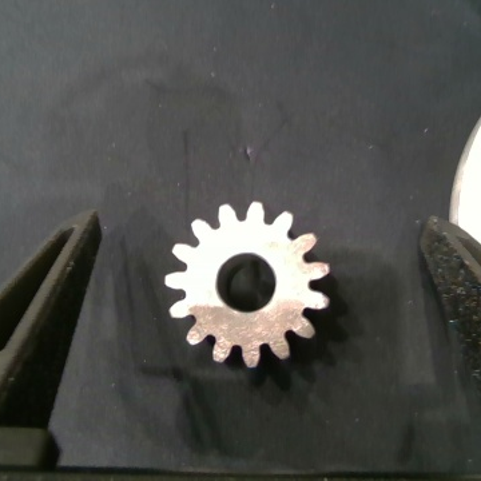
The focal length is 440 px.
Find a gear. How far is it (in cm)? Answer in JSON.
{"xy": [247, 329], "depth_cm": 11.4}
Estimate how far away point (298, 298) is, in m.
0.11
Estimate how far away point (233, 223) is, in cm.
11.7
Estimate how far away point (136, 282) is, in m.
0.14
